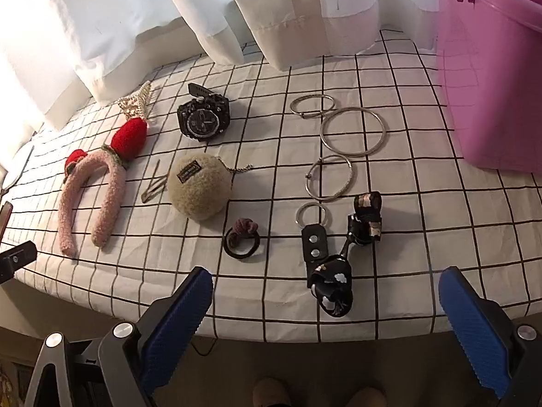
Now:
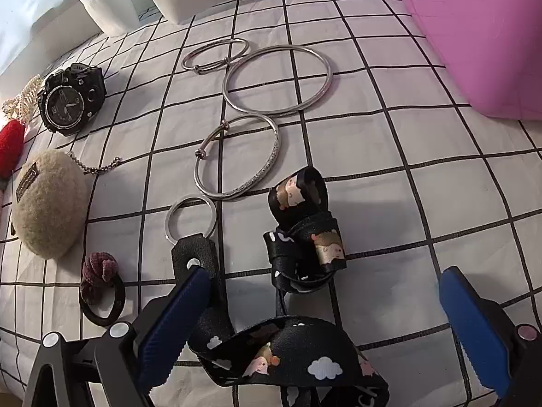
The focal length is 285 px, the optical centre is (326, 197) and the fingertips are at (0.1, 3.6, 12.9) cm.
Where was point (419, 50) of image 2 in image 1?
[441, 117]
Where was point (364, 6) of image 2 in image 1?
[411, 76]
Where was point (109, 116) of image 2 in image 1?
[237, 134]
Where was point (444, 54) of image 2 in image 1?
[455, 121]
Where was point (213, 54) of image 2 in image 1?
[310, 103]
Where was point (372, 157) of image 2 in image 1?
[402, 185]
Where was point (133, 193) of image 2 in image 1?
[264, 188]
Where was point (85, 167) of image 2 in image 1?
[226, 167]
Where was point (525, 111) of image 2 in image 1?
[503, 163]
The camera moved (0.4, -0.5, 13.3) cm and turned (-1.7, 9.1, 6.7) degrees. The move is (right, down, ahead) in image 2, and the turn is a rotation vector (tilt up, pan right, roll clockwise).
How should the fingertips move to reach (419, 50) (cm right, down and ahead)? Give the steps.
Same point in image 1: (441, 117)
Lens distortion: too large to triangulate
Depth ≈ 18.2 cm
Right of the camera ≈ 6.8 cm
Down from the camera ≈ -10.8 cm
Offset = (right, down, depth) − fingertips = (6.8, -10.8, 18.2) − (0.1, 3.6, 12.9) = (6.7, -14.4, 5.3) cm
Between the fingers? no
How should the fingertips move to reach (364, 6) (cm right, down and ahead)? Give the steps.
Same point in image 1: (411, 76)
Lens distortion: too large to triangulate
Depth ≈ 21.7 cm
Right of the camera ≈ 3.5 cm
Down from the camera ≈ -17.5 cm
Offset = (right, down, depth) − fingertips = (3.5, -17.5, 21.7) − (0.1, 3.6, 12.9) = (3.4, -21.1, 8.8) cm
Between the fingers? no
